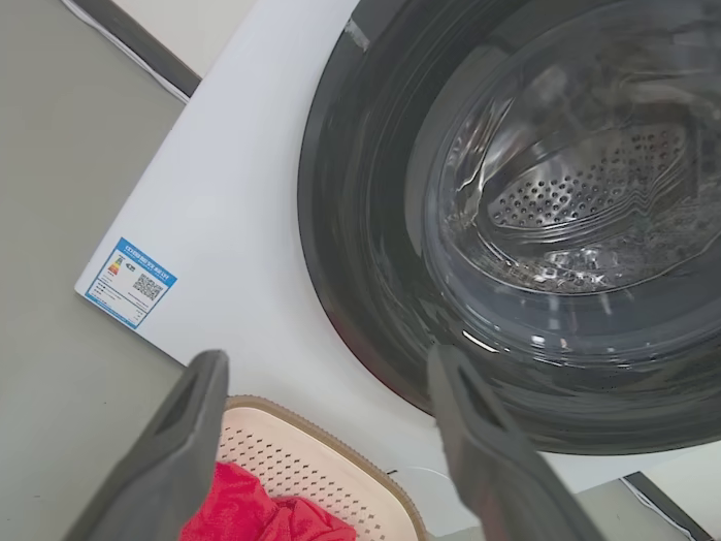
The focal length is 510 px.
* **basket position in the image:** column 306, row 453
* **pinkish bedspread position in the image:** no pinkish bedspread in view
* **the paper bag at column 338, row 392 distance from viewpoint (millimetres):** no paper bag in view
